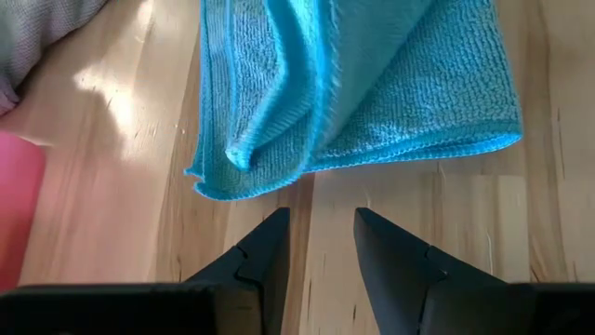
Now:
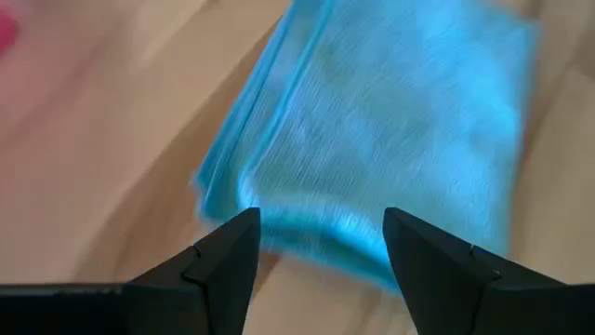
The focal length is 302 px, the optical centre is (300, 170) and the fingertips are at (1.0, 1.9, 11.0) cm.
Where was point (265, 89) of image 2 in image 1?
[213, 62]
